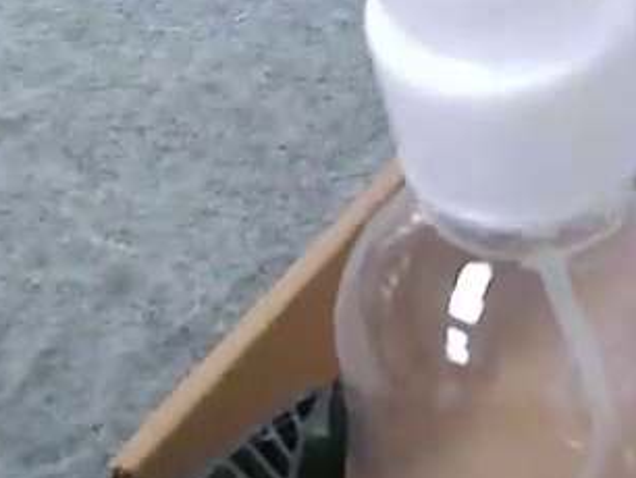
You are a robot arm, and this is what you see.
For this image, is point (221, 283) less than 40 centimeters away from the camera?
yep
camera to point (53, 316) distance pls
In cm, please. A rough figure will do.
Looks like 24 centimeters.
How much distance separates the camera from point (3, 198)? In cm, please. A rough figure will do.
That's 28 centimeters.
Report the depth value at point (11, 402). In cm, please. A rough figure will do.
About 22 centimeters from the camera.
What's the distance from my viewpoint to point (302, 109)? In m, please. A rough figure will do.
Looks like 0.29 meters.
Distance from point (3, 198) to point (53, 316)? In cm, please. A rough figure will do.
My estimate is 5 centimeters.
